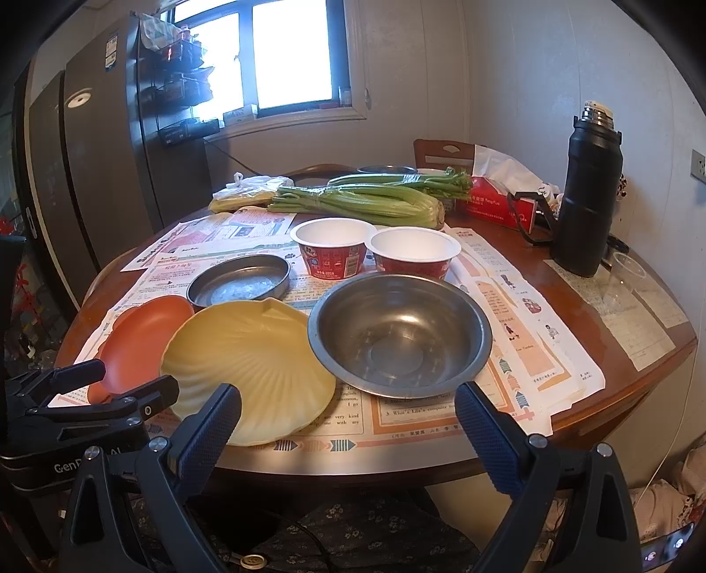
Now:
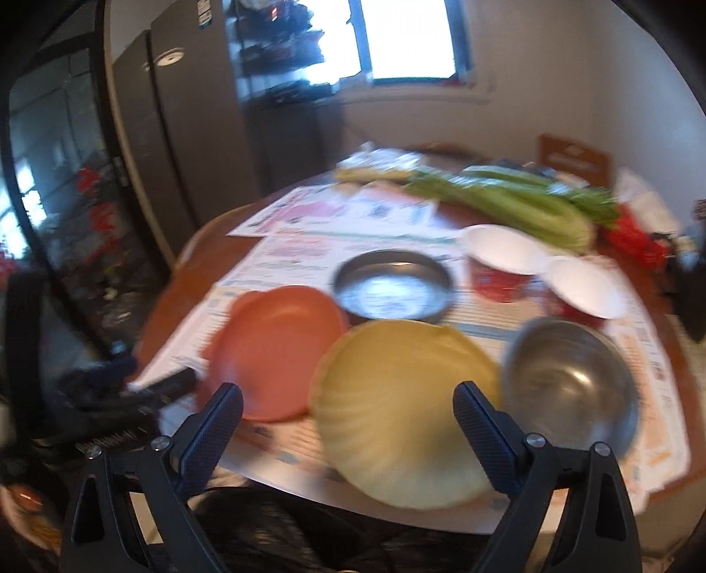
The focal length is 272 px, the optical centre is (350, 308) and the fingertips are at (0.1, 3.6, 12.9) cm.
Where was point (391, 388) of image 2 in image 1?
[226, 359]
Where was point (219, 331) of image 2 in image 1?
[105, 341]
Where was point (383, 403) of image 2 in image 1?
[220, 371]
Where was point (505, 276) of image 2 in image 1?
[328, 253]
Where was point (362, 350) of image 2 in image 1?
[200, 331]
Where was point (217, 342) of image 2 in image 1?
[103, 349]
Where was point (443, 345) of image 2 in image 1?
[269, 317]
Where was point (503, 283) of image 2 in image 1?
[331, 260]
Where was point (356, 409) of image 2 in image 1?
[197, 378]
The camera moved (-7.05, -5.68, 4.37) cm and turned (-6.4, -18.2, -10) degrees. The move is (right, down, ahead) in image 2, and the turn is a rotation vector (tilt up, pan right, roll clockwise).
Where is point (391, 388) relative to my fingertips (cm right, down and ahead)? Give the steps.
Match in image 1: (226, 359)
Lens distortion: small
Without the rotation = (226, 359) rotated by (6.4, 18.2, 10) degrees = (317, 312)
Disparity in y = 312 - 388 = -76 px
Pixels from centre = 312 - 308 = 4 px
Depth = (focal length · move down - pixels from centre · move ahead) / disparity = (272 · (-5.68) - 4 · 4.37) / (-76) = (-1544.96 - 17.48) / (-76) = -1562.44 / (-76) = 20.6 cm
Right of the camera ≈ 3.2 cm
Down from the camera ≈ 6.3 cm
Offset = (right, down, depth) - fingertips = (3.2, 6.3, 20.6) - (0.1, 3.6, 12.9) = (3.1, 2.7, 7.7) cm
Between the fingers? no
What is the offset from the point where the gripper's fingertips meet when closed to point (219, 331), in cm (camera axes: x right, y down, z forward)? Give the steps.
Match in image 1: (105, 341)
Lens distortion: too large to triangulate
Estimated depth ≈ 25.5 cm
Right of the camera ≈ -13.4 cm
Down from the camera ≈ 2.4 cm
Offset = (right, down, depth) - fingertips = (-13.4, 2.4, 25.5) - (0.1, 3.6, 12.9) = (-13.5, -1.2, 12.6) cm
Between the fingers? no
